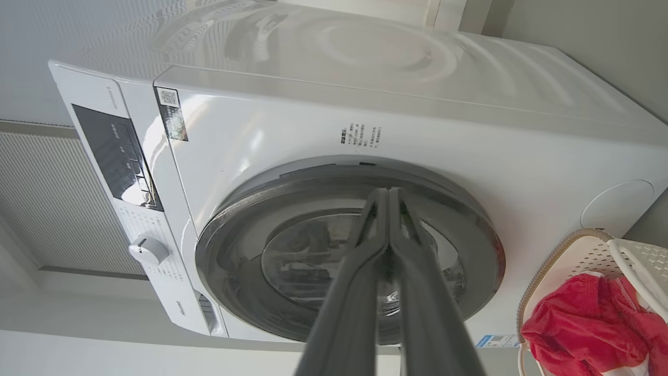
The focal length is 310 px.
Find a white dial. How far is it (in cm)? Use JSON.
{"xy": [147, 250], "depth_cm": 50.5}
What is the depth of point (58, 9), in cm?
140.7
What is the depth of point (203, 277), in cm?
49.0
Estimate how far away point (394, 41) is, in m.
0.62
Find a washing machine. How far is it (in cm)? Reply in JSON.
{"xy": [258, 108], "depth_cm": 37.2}
